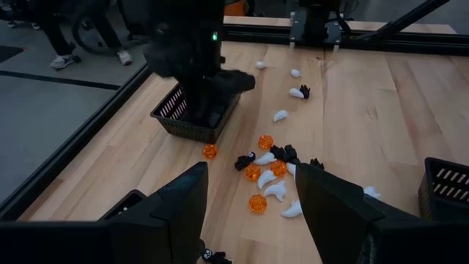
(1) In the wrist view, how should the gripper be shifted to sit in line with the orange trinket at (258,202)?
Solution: right 1.8 centimeters / down 13.3 centimeters
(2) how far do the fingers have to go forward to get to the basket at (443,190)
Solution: 15.8 centimeters
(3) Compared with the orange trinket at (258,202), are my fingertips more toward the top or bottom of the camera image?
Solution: top
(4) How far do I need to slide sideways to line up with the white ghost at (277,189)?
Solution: right 4.4 centimeters
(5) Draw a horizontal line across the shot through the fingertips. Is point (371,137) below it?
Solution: no
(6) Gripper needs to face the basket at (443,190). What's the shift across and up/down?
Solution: right 25.0 centimeters / down 11.1 centimeters
